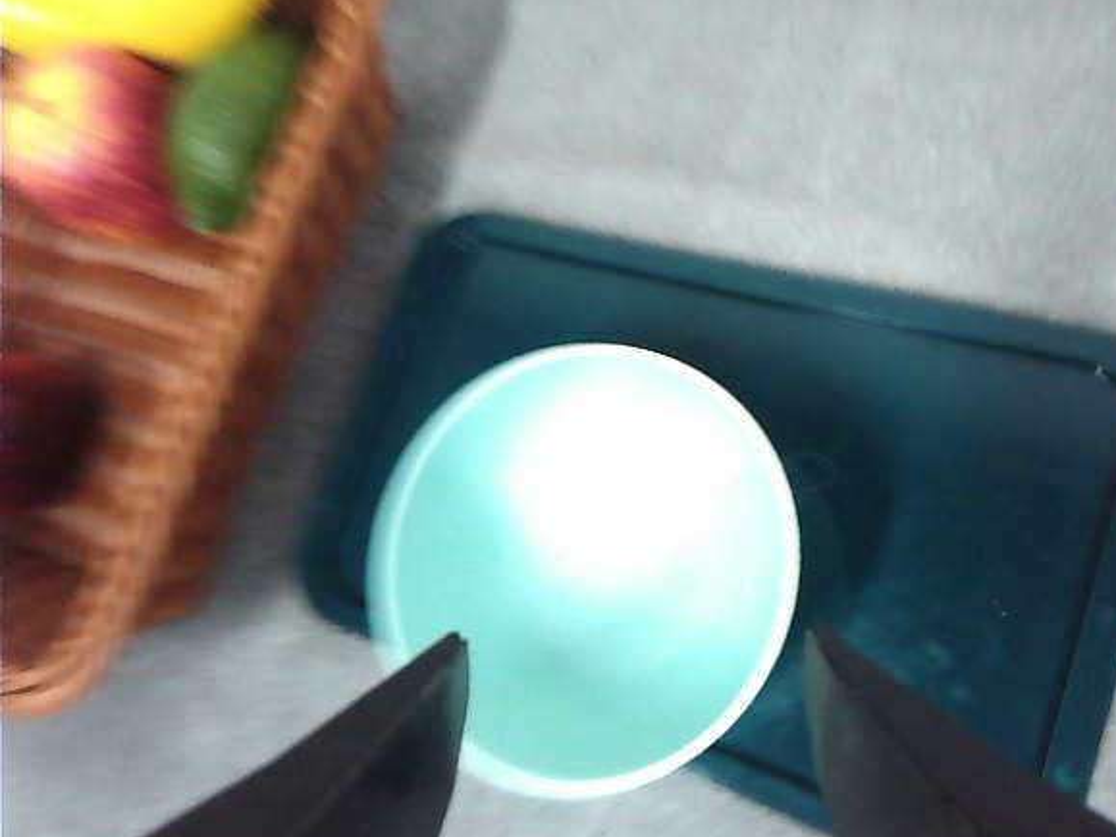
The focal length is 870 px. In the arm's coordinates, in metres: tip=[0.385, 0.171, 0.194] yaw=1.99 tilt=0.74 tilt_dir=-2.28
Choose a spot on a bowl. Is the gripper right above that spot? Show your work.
Bowl: at (584, 566)
Going straight down, the gripper lands at: (782, 680)
Offset right in the picture: about -0.076 m
Offset up in the picture: about 0.039 m
Picture right, in the arm's axes = (cos(yaw), sin(yaw)) = (cos(1.99), sin(1.99)) = (-0.407, 0.913)
Picture up, in the arm's axes = (-sin(yaw), cos(yaw)) = (-0.913, -0.407)
Move = offset right * picture right + offset up * picture up = -0.076 * (-0.407, 0.913) + 0.039 * (-0.913, -0.407) = (-0.005, -0.085) m
Goal = tip + move = (0.385, 0.171) + (-0.005, -0.085) = (0.380, 0.086) m
Distance to move = sqrt((-0.005)^2 + (-0.085)^2) = 0.085 m
Lined up (within 0.02 m)? 0.085 >= 0.02, so no
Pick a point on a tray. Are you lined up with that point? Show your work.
Tray: at (964, 492)
Going straight down, the gripper lands at: (782, 680)
Offset right in the picture: about 0.047 m
Offset up in the picture: about 0.057 m
Picture right, in the arm's axes = (cos(yaw), sin(yaw)) = (cos(1.99), sin(1.99)) = (-0.407, 0.913)
Picture up, in the arm's axes = (-sin(yaw), cos(yaw)) = (-0.913, -0.407)
Move = offset right * picture right + offset up * picture up = 0.047 * (-0.407, 0.913) + 0.057 * (-0.913, -0.407) = (-0.071, 0.020) m
Goal = tip + move = (0.385, 0.171) + (-0.071, 0.020) = (0.314, 0.191) m
Distance to move = sqrt((-0.071)^2 + 0.020^2) = 0.074 m
Lined up (within 0.02 m)? 0.074 >= 0.02, so no
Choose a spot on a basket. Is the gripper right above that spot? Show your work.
Basket: at (195, 394)
Going straight down, the gripper lands at: (782, 680)
Offset right in the picture: about -0.183 m
Offset up in the picture: about 0.089 m
Picture right, in the arm's axes = (cos(yaw), sin(yaw)) = (cos(1.99), sin(1.99)) = (-0.407, 0.913)
Picture up, in the arm's axes = (-sin(yaw), cos(yaw)) = (-0.913, -0.407)
Move = offset right * picture right + offset up * picture up = -0.183 * (-0.407, 0.913) + 0.089 * (-0.913, -0.407) = (-0.007, -0.203) m
Goal = tip + move = (0.385, 0.171) + (-0.007, -0.203) = (0.378, -0.032) m
Distance to move = sqrt((-0.007)^2 + (-0.203)^2) = 0.203 m
Lined up (within 0.02 m)? 0.203 >= 0.02, so no
